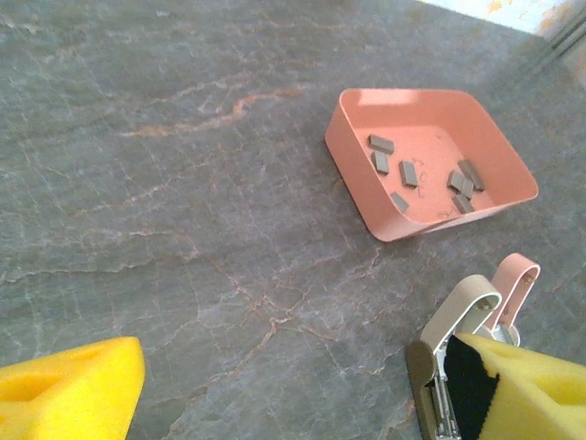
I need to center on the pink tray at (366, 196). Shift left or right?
right

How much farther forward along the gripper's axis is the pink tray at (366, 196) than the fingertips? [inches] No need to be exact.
8in

